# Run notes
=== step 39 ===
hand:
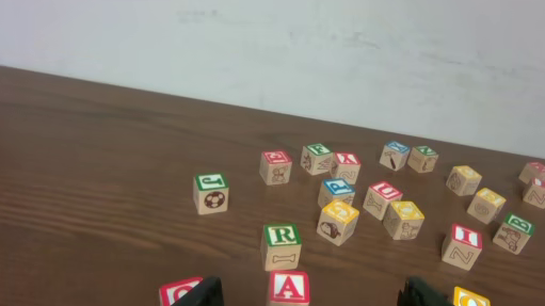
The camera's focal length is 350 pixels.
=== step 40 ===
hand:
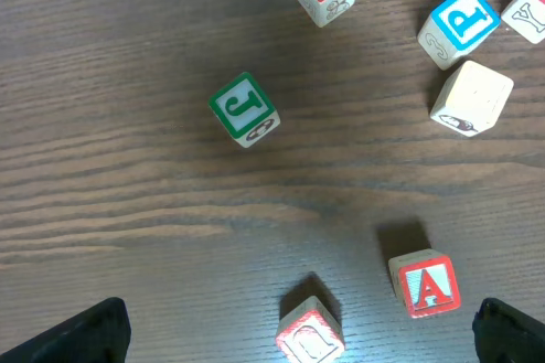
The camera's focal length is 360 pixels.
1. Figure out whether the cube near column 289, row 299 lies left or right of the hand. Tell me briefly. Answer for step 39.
Left, judging by the image.
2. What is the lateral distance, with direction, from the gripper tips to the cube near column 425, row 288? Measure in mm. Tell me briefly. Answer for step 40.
72 mm right, more or less.
